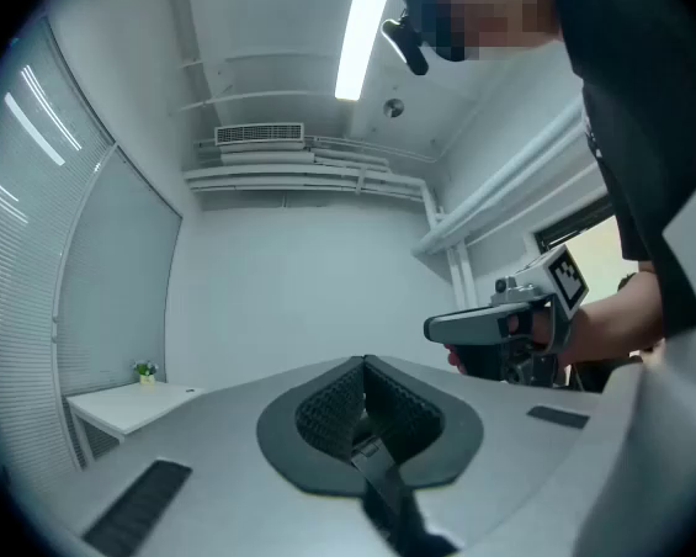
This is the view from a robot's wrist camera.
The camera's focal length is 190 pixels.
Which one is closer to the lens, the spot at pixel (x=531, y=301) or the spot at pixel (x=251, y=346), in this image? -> Going with the spot at pixel (x=531, y=301).
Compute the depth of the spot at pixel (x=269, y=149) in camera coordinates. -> About 1.62 m.
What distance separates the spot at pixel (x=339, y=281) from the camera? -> Maybe 2.04 m.
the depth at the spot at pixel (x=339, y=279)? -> Approximately 2.05 m.
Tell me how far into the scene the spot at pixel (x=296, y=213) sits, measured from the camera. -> 2.19 m from the camera.
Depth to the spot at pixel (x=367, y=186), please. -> Its depth is about 2.14 m.
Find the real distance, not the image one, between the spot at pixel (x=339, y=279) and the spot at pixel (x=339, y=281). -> Approximately 0.03 m.
